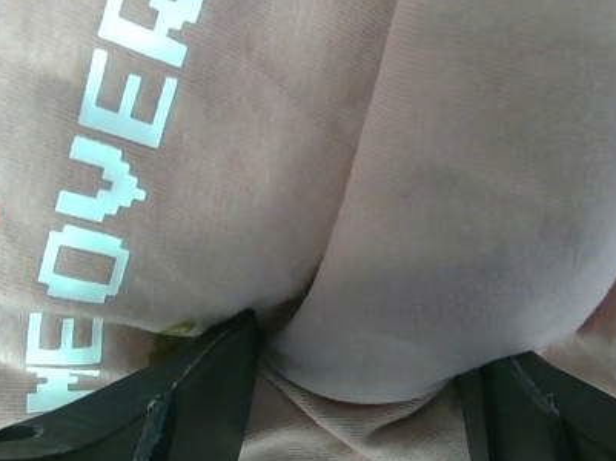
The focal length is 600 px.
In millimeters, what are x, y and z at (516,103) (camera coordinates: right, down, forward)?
(36, -22, 102)

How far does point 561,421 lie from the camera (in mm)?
78

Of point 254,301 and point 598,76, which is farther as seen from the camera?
point 254,301

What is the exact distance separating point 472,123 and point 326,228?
3.8 cm

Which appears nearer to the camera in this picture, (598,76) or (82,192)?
(598,76)

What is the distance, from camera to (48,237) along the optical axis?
12.0cm

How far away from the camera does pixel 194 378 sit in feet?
0.340

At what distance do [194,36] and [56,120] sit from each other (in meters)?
0.030

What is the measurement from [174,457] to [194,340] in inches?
1.24

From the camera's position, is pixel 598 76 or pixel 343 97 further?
pixel 343 97

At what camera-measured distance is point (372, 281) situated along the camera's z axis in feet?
0.386

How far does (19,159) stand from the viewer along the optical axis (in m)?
0.116

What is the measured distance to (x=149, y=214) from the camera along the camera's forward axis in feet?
0.400

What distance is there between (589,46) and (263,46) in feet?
0.190

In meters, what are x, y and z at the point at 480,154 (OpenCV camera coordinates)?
(0.031, -0.014, 0.105)

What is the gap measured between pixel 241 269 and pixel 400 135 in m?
0.043

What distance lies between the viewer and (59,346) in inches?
5.05

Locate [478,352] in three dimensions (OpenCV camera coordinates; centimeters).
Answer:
(3.5, 2.5, 11.9)

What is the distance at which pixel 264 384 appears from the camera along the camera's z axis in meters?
0.142

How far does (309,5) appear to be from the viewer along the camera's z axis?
4.49 inches

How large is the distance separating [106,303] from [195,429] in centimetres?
3.7
